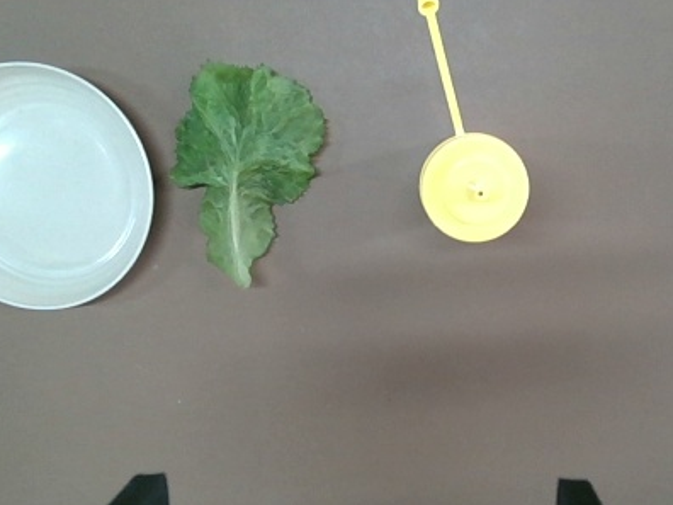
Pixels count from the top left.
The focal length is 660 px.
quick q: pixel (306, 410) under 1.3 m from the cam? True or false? True
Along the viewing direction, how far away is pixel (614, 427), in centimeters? Estimated at 54.1 cm.
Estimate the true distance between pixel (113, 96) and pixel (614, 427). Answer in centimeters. My estimate is 50.4 cm.
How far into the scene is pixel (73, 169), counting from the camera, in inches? 22.4 in from the camera.
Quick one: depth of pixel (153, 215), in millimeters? About 571 mm from the camera.
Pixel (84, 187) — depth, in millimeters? Pixel (84, 187) sits about 571 mm away.
